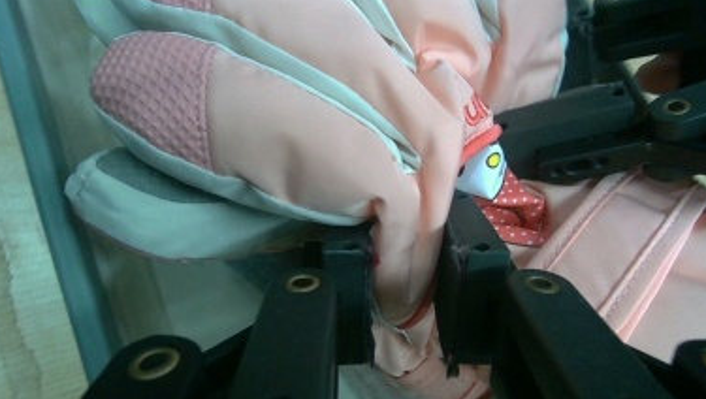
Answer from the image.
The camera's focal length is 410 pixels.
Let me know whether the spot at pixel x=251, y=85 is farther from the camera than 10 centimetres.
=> Nope
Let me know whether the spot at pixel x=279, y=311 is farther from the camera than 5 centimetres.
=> Yep
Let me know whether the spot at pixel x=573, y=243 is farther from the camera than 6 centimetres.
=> Yep
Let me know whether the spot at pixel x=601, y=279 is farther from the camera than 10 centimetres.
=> Nope
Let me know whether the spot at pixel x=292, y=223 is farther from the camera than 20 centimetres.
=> Nope
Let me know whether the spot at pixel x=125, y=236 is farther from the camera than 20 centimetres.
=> Nope
